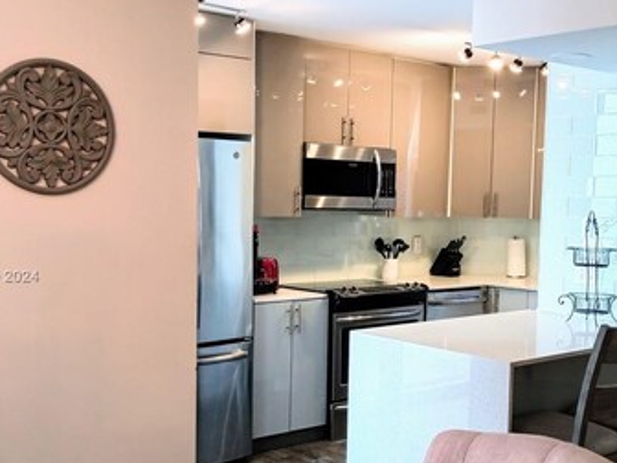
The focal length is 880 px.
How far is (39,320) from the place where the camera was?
2602 mm

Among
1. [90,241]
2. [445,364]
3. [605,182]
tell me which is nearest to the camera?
[90,241]

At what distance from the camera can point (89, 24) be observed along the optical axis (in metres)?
2.66

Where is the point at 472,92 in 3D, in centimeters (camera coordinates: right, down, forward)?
(111, -93, 587)

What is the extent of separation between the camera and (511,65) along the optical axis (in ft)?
18.6

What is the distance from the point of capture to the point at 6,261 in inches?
100

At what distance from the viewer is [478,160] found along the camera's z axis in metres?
5.85

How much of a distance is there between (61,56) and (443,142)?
3.64 m

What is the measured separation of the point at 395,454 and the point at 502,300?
264 cm

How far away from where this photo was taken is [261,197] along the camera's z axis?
505 cm

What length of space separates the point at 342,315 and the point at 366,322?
184 mm

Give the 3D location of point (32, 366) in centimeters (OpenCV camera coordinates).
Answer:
(-79, 39, 260)

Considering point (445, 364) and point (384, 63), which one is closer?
point (445, 364)

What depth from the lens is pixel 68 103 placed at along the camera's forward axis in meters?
2.62

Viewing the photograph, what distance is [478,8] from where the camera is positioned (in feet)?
11.4

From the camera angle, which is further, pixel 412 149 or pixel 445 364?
pixel 412 149

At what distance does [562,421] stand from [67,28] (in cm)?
226

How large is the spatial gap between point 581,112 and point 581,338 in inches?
49.6

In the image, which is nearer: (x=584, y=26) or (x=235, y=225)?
(x=584, y=26)

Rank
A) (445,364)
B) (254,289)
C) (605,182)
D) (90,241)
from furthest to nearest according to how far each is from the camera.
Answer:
(254,289) → (605,182) → (445,364) → (90,241)

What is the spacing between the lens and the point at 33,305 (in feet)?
8.50

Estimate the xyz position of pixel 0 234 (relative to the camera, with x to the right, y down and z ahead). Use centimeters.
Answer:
(-85, 1, 253)

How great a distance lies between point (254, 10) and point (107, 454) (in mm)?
2483
